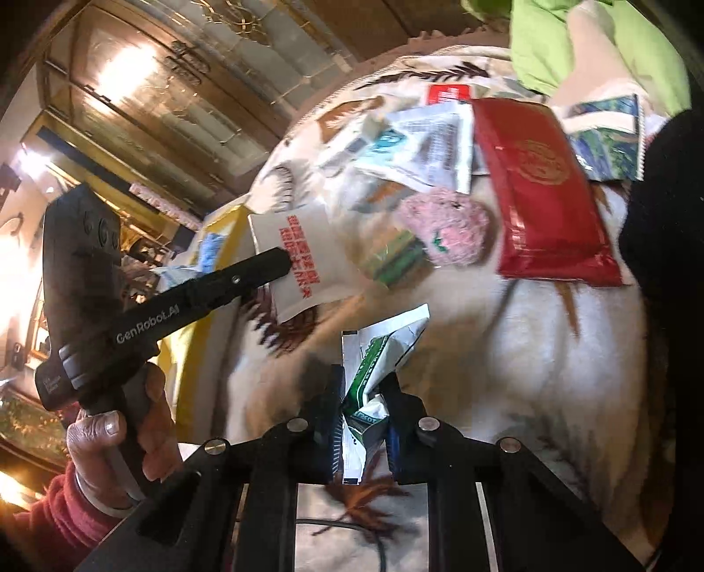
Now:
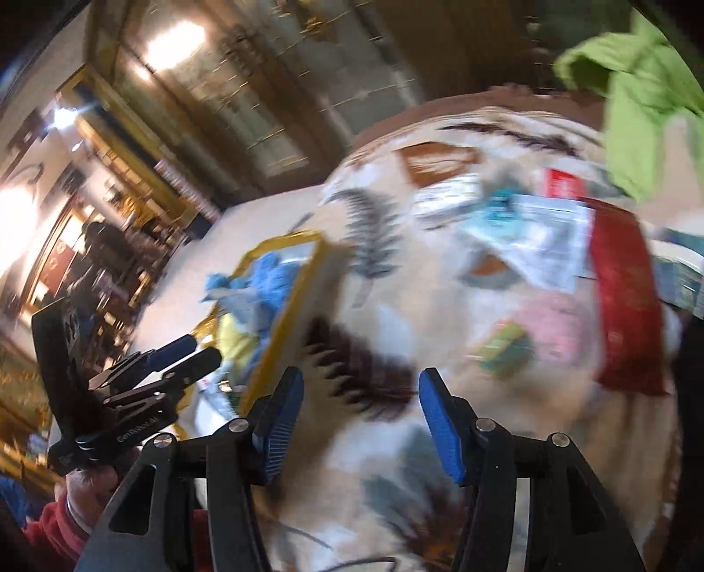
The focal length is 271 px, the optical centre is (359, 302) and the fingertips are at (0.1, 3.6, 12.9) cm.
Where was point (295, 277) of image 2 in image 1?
[220, 247]
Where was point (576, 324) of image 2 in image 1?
[465, 215]
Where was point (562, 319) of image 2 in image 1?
[445, 211]
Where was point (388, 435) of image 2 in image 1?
[286, 364]
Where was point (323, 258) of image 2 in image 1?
[246, 227]
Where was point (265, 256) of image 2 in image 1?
[205, 239]
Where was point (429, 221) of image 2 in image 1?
[329, 168]
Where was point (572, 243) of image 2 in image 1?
[459, 143]
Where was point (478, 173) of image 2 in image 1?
[372, 114]
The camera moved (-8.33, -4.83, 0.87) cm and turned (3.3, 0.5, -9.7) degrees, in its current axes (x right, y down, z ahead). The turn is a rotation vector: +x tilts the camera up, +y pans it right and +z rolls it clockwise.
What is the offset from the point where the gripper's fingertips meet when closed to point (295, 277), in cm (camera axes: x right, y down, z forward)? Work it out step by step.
Same point in image 1: (220, 247)
Lens distortion: too large to triangulate
Depth ~ 27.4 cm
Right of the camera = (x - centre x) * depth / focal length = (295 - 359) * 27.4 / 271 = -6.5 cm
Down from the camera = (y - centre y) * depth / focal length = (277 - 302) * 27.4 / 271 = -2.5 cm
From the fingertips = (right, down, depth) - fingertips = (-6.5, -2.5, 27.4) - (0.1, 3.6, 12.9) = (-6.6, -6.1, 14.5) cm
Is that point where the fingertips would close? no
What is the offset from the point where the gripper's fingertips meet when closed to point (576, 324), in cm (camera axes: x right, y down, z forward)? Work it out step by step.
Same point in image 1: (465, 215)
Lens distortion: too large to triangulate
Depth ~ 14.4 cm
Right of the camera ~ 15.2 cm
Down from the camera ~ 1.6 cm
From the fingertips = (right, down, depth) - fingertips = (15.2, 1.6, 14.4) - (0.1, 3.6, 12.9) = (15.1, -2.0, 1.5) cm
Is that point where the fingertips would close? no
